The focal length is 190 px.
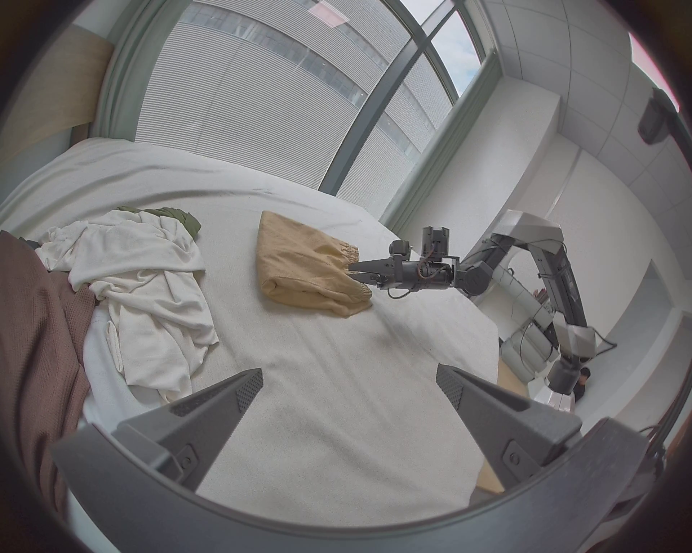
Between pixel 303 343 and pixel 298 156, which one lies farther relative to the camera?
pixel 298 156

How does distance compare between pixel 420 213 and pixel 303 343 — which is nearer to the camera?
pixel 303 343

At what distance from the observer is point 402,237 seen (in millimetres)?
2121

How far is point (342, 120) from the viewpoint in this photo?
1.115 meters

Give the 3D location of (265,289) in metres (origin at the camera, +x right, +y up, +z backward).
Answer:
(-0.117, -0.019, -0.258)

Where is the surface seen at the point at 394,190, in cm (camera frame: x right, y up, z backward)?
(49.2, 86.8, -174.7)

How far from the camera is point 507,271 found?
5.569 feet

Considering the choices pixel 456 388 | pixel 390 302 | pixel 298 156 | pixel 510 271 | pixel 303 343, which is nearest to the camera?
pixel 456 388

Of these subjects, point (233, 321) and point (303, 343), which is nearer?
point (233, 321)

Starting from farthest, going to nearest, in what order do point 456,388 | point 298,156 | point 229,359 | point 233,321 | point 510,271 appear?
point 510,271 → point 298,156 → point 233,321 → point 229,359 → point 456,388

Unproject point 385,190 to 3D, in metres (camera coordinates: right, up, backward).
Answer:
(0.379, 0.834, -1.676)

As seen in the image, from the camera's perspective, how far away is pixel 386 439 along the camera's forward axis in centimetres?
18.4

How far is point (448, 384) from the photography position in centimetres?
7.4

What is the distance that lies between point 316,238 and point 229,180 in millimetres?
462

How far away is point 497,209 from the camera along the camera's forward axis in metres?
1.499

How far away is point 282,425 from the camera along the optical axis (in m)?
0.152

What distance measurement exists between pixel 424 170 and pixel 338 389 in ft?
6.636

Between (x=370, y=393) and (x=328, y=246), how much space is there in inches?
12.40

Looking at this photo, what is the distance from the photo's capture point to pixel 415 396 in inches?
10.36

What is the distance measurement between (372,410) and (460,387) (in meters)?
0.199

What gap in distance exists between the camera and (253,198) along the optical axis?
0.534 meters

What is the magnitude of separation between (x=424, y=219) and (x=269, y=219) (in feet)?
6.466

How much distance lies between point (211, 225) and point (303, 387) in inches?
13.82
